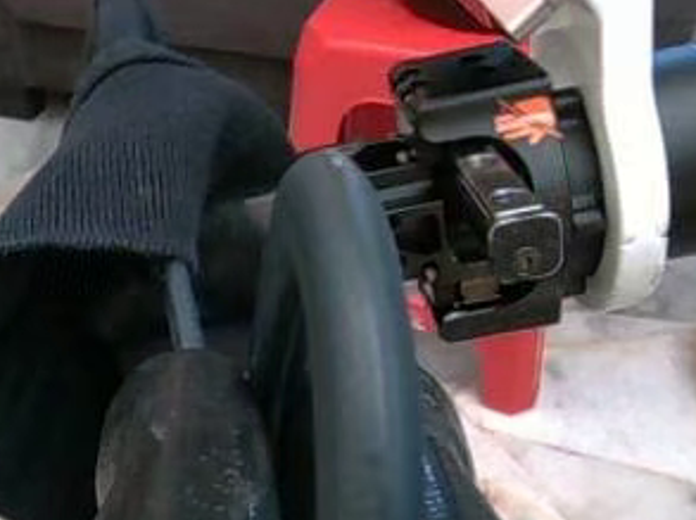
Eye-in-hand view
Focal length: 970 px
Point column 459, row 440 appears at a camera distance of 8.1cm.
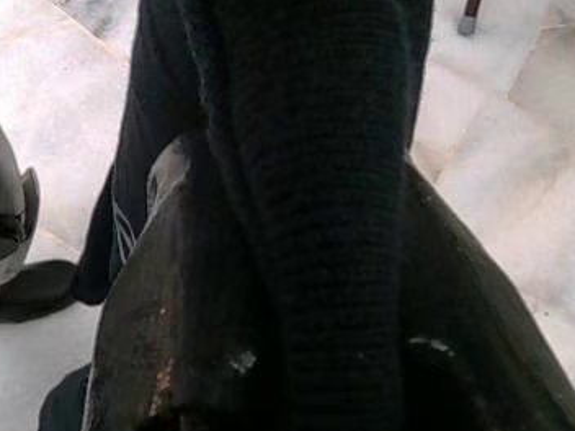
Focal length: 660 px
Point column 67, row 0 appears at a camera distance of 95.1cm.
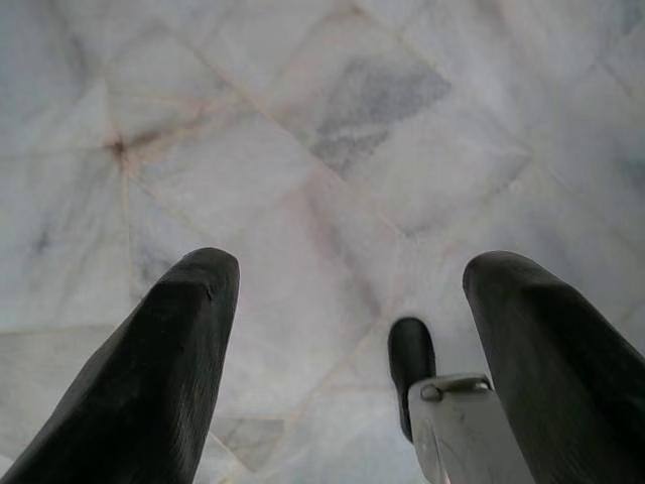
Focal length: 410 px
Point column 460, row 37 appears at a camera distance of 69.3cm.
